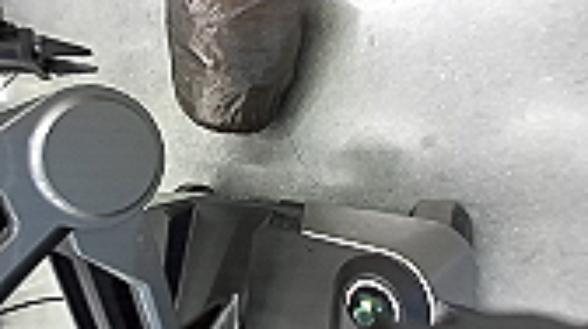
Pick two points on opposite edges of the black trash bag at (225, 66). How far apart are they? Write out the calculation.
Real size ≈ 23.0 cm
Edge pixels: (173, 66), (292, 66)
Size in pixels = 292 − 173 = 119 px
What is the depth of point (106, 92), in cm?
28.2
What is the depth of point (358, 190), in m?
0.614
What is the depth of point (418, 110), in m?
0.550
